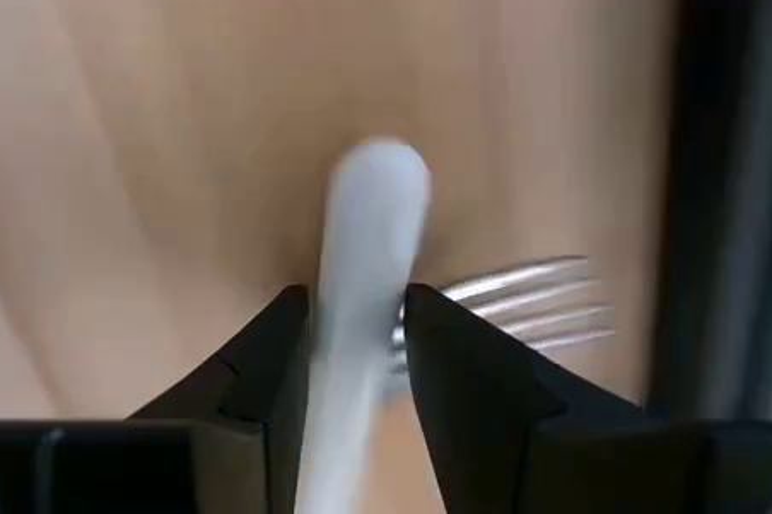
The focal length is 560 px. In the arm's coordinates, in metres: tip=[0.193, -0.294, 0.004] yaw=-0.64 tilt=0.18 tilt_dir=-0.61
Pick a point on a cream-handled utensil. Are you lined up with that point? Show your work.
Cream-handled utensil: at (364, 275)
Spot straight below the gripper: (356, 290)
Error right in the image ≈ 0.002 m
Error up in the image ≈ 0.004 m
Image right, in the arm's axes = (cos(yaw), sin(yaw)) = (cos(-0.64), sin(-0.64)) = (0.802, -0.597)
Image up, in the arm's axes = (-sin(yaw), cos(yaw)) = (0.597, 0.802)
Move = error right × image right + error up × image up = 0.002 × (0.802, -0.597) + 0.004 × (0.597, 0.802) = (0.004, 0.002) m
New position = tip + move = (0.193, -0.294) + (0.004, 0.002) = (0.197, -0.292) m
Length of the move = √(0.004² + 0.002²) = 0.004 m
Lined up (within 0.02 m)? 0.004 < 0.02, so yes
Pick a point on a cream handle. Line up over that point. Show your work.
Cream handle: at (369, 241)
Spot straight below the gripper: (356, 290)
Error right in the image ≈ 0.002 m
Error up in the image ≈ 0.012 m
Image right, in the arm's axes = (cos(yaw), sin(yaw)) = (cos(-0.64), sin(-0.64)) = (0.802, -0.597)
Image up, in the arm's axes = (-sin(yaw), cos(yaw)) = (0.597, 0.802)
Move = error right × image right + error up × image up = 0.002 × (0.802, -0.597) + 0.012 × (0.597, 0.802) = (0.009, 0.008) m
New position = tip + move = (0.193, -0.294) + (0.009, 0.008) = (0.202, -0.286) m
Length of the move = √(0.009² + 0.008²) = 0.012 m
Lined up already (within 0.02 m)? 0.012 < 0.02, so yes
